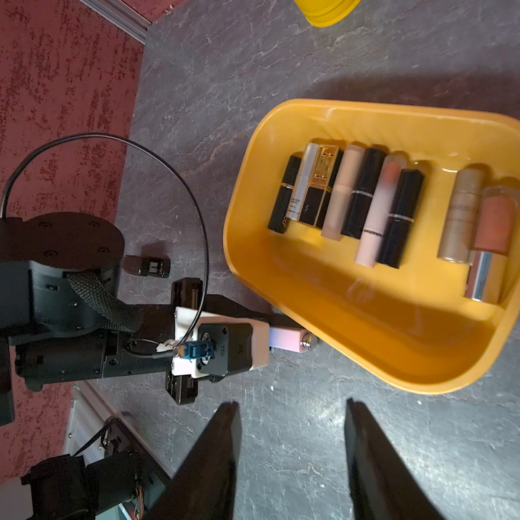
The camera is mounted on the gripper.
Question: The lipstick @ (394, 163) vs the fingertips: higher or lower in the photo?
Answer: higher

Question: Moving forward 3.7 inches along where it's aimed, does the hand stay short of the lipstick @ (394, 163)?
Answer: yes

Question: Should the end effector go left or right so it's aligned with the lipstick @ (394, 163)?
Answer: right

